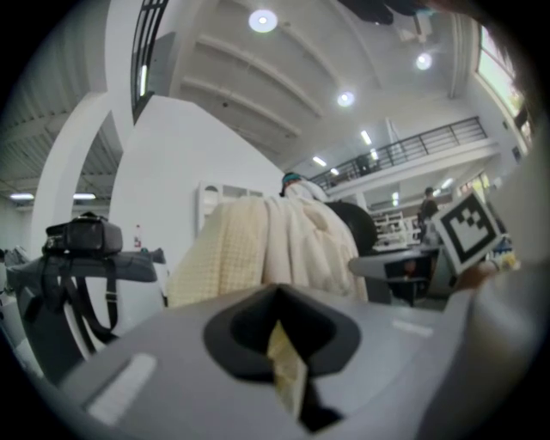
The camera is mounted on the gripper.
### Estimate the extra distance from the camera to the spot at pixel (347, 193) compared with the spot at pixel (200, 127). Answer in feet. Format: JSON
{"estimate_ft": 9.1}

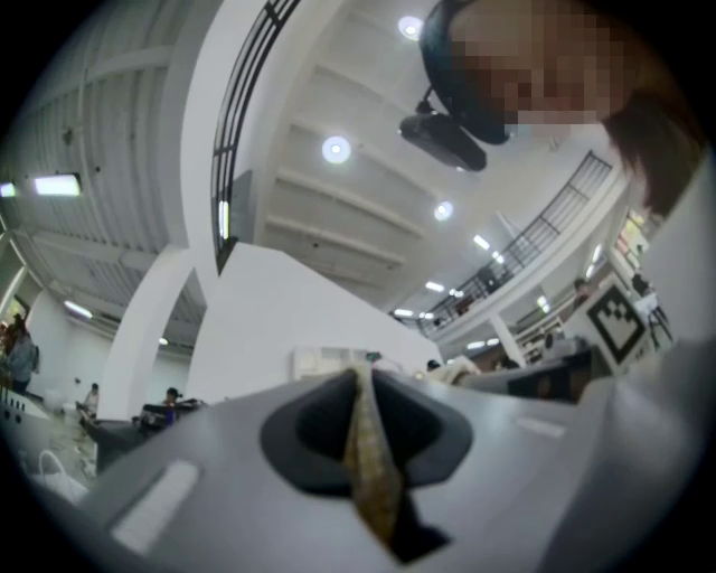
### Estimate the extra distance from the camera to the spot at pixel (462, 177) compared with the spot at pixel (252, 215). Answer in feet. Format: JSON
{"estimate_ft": 3.0}

